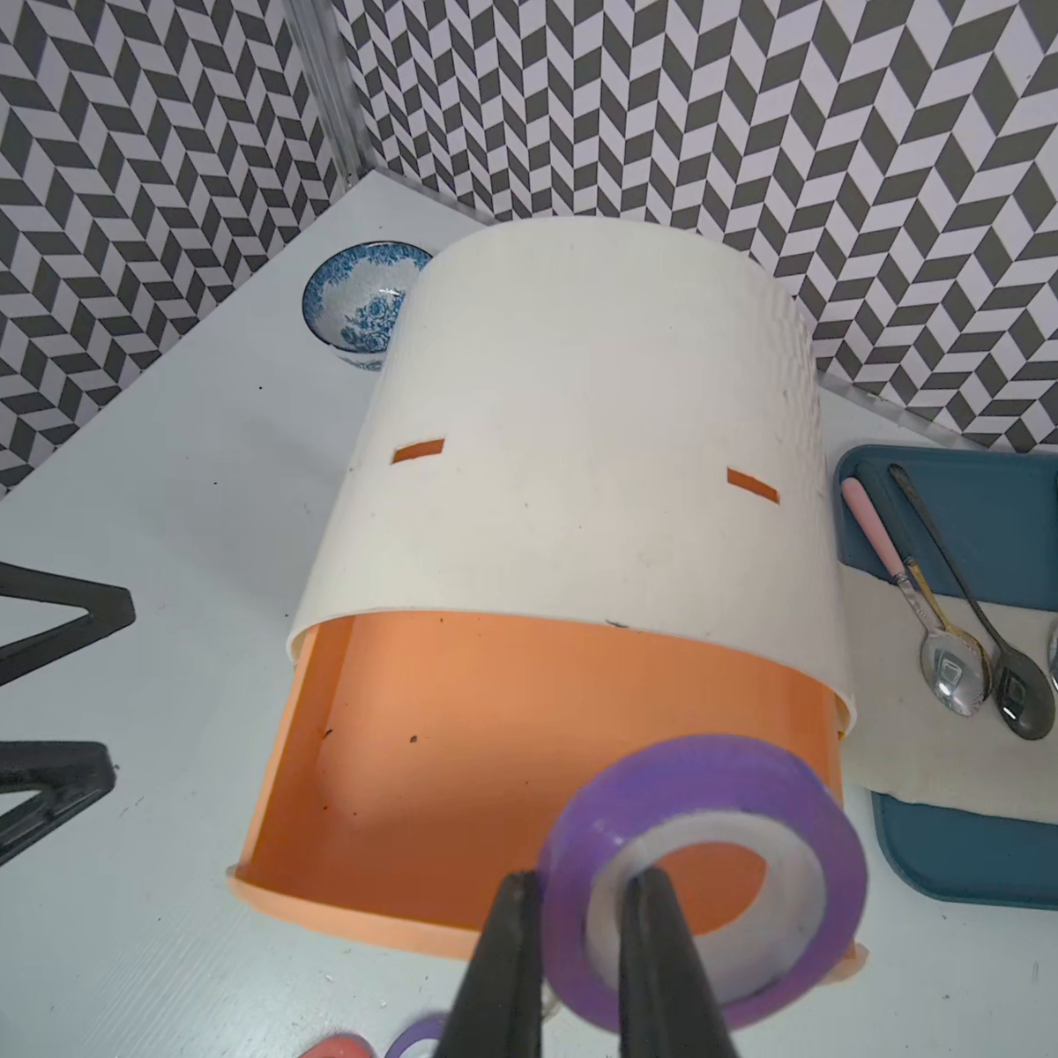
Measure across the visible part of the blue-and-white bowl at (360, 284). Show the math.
Physical size ≈ 9.9 cm
Opposite edges: (333, 347), (382, 240)
Size in the image = √((382 − 333)² + (347 − 240)²) = 118 px
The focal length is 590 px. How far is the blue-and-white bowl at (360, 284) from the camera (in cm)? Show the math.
Depth = focal length × physical size ÷ size in the image = 590 × 9.9 ÷ 118 = 49.5 cm
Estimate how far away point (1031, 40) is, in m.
0.312
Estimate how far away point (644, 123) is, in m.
0.454
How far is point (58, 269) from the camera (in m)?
0.509
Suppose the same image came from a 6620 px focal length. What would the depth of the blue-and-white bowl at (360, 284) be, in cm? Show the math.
Depth = focal length × physical size ÷ size in the image = 6620 × 9.9 ÷ 118 = 555.4 cm
